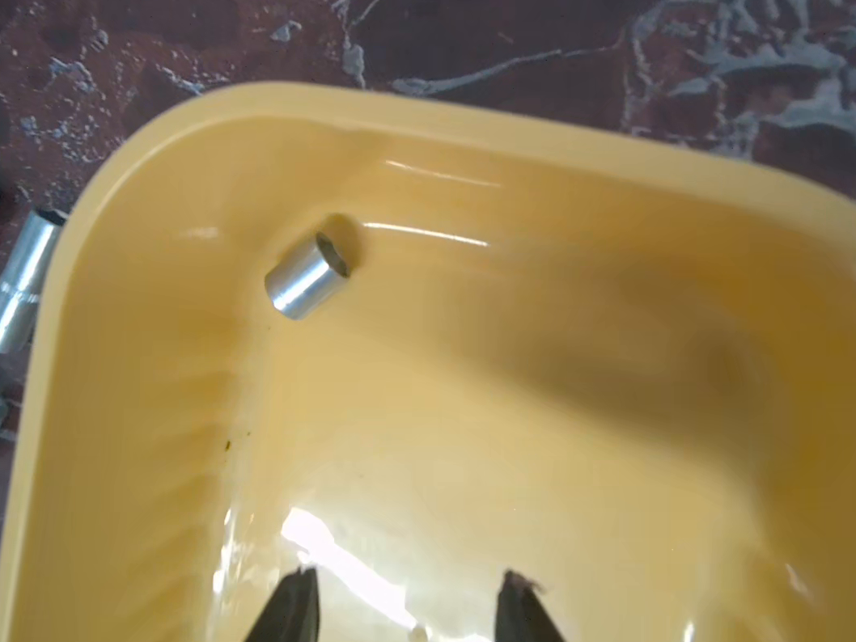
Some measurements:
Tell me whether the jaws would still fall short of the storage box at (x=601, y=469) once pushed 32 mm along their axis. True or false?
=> True.
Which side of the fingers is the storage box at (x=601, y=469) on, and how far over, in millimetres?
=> 52 mm to the right.
